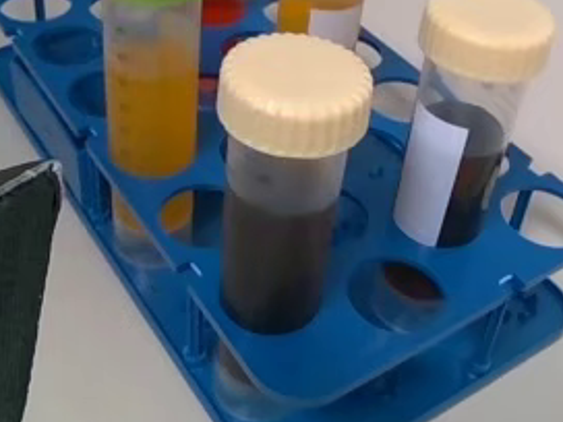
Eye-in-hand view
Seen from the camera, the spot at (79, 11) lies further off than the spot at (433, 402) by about 3 inches.
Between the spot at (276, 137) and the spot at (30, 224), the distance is 4 inches.
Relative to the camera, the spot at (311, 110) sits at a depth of 7 inches.
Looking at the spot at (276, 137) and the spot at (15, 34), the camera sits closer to the spot at (276, 137).
